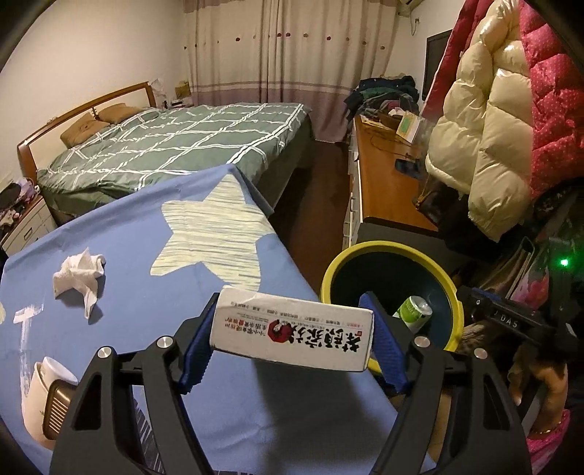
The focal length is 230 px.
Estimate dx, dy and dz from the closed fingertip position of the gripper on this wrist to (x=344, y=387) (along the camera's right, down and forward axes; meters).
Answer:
(0.049, 0.095, 0.033)

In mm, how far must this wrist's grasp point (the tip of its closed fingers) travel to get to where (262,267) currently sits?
136

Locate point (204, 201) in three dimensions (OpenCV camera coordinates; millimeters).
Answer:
(-139, -64, 347)

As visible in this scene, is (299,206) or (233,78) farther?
(233,78)

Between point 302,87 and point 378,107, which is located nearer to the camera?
point 378,107

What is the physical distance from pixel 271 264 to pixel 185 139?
1.231 metres

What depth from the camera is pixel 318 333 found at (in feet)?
0.277

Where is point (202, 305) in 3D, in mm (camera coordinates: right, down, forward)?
(-93, 69, 221)

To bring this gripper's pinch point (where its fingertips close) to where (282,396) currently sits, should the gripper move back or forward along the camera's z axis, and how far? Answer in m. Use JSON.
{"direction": "forward", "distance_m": 0.027}

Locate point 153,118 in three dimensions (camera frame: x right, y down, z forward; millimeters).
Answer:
(-1370, -1225, 1705)

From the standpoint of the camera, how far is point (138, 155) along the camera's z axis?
3.309ft

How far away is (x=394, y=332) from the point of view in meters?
0.076

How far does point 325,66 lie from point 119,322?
2.992 metres

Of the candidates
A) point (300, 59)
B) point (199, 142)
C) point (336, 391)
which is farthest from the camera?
point (300, 59)

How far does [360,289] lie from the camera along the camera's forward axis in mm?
401

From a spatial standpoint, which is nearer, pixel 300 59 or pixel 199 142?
pixel 199 142

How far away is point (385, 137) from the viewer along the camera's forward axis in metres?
1.293

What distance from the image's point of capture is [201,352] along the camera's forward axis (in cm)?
7.4

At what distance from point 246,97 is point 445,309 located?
3146mm

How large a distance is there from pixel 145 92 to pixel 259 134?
2.309 metres

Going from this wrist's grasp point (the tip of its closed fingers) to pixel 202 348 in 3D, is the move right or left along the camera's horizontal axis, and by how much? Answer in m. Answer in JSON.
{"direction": "left", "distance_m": 0.034}

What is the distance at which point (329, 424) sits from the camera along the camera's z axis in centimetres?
13.9

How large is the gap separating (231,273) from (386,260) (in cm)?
27.0

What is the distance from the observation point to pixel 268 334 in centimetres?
8.4

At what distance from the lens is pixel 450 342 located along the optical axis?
0.232 meters

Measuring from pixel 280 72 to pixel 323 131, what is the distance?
97.5 centimetres

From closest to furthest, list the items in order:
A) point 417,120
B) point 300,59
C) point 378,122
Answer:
point 417,120 < point 378,122 < point 300,59
